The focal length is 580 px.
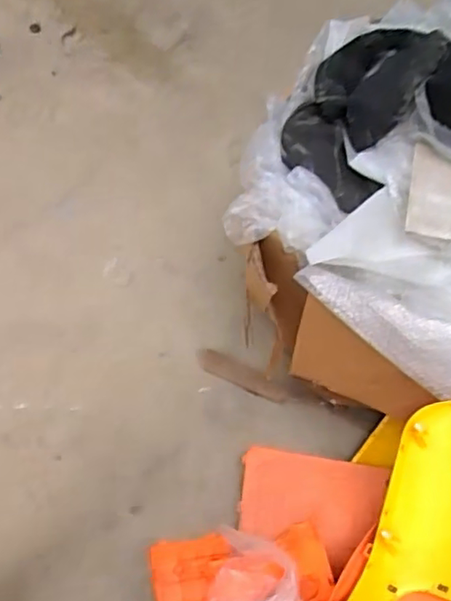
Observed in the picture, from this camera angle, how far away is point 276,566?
1031 mm

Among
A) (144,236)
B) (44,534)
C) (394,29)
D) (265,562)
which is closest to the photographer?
(265,562)

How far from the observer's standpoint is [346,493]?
1.16m

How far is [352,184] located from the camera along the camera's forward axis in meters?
1.16

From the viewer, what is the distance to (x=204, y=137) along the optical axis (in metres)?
1.87

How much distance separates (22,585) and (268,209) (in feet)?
2.96

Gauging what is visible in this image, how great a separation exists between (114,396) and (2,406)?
0.853ft

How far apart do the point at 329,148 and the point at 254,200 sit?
0.613 feet

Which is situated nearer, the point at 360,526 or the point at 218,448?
the point at 360,526

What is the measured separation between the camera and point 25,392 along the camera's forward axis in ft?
4.54

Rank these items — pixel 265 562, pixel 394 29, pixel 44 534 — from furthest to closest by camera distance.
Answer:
pixel 394 29 > pixel 44 534 > pixel 265 562

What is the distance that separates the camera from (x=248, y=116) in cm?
186.0

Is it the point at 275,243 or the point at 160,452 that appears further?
the point at 160,452

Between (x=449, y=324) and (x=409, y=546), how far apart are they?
39.5 centimetres

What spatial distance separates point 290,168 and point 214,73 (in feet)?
2.97

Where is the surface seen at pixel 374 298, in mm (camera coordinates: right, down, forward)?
(260, 1, 1029)

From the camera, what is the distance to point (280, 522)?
1.17m

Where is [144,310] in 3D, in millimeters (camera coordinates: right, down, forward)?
(-211, 32, 1536)

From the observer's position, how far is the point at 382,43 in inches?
54.38

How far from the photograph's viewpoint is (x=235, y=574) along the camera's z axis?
42.98 inches

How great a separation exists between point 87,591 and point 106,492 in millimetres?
212

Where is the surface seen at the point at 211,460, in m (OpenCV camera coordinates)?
(-0.032, 0.364, 1.276)

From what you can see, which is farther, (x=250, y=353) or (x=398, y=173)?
(x=250, y=353)
